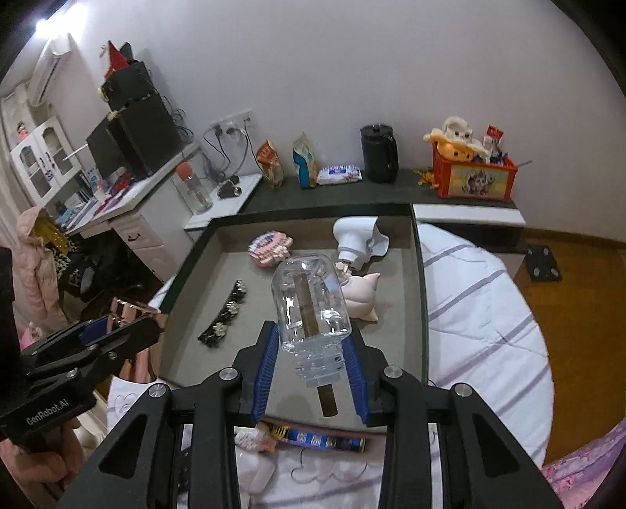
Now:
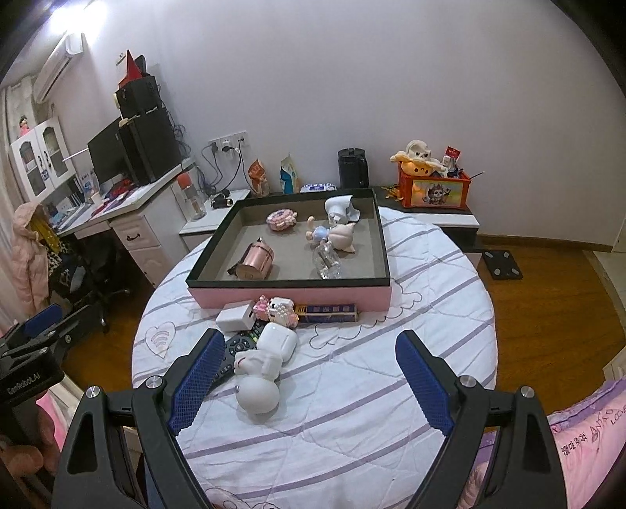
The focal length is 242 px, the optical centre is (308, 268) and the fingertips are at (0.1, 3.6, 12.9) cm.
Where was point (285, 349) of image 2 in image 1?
[254, 485]
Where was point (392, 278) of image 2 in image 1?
[430, 379]
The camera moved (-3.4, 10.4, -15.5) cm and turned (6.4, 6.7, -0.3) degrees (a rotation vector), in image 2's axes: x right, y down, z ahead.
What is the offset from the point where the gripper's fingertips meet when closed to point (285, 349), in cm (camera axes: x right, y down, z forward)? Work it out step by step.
In image 1: (254, 485)
Lens distortion: too large to triangulate
Estimated depth ≈ 26.6 cm
Right of the camera ≈ -2.6 cm
Down from the camera ≈ 9.2 cm
From the fingertips = (right, down, depth) - fingertips = (-2.6, 9.2, 26.6) - (0.1, 3.6, 12.9) = (-2.7, 5.6, 13.7) cm
Would closing now pinch that exact spot? no
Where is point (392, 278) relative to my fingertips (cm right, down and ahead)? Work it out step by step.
In image 1: (430, 379)
Lens distortion: too large to triangulate
Estimated depth ≈ 33.6 cm
Right of the camera ≈ 12.2 cm
Down from the camera ≈ 1.4 cm
From the fingertips = (right, down, depth) - fingertips = (12.2, 1.4, 33.6) - (0.1, 3.6, 12.9) = (12.1, -2.2, 20.7) cm
Would closing now pinch that exact spot? no
